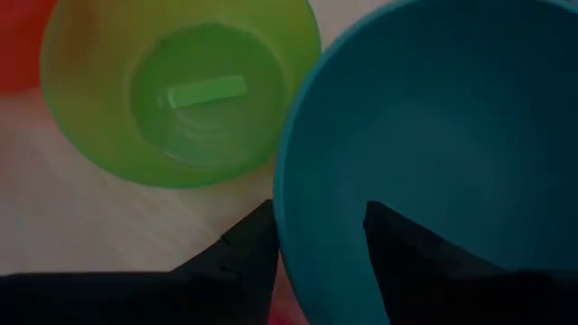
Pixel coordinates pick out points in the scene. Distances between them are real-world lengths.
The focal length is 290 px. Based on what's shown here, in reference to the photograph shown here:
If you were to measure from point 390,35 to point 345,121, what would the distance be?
39 mm

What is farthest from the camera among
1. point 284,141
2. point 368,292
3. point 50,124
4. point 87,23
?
point 50,124

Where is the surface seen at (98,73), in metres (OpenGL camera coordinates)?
(-0.102, 0.048, -0.154)

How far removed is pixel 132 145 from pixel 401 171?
144 mm

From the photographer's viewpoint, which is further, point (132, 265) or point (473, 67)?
point (132, 265)

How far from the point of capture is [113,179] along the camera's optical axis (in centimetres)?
16.4

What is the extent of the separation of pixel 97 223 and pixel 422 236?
16.3cm

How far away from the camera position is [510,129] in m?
0.142

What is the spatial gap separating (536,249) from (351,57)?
12.5 cm

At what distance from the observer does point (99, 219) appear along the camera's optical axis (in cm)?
15.9

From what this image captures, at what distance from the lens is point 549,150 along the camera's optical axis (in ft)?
0.445

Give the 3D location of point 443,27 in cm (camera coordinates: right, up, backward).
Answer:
(6.2, 5.6, -12.0)

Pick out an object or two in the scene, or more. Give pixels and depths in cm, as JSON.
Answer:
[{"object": "teal bowl", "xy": [424, 135], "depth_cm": 15.2}]

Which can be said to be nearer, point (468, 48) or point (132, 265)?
point (468, 48)

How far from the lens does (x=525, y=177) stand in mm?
142

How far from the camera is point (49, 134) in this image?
0.166 meters

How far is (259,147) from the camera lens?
168 millimetres

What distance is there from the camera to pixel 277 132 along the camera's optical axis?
170 millimetres
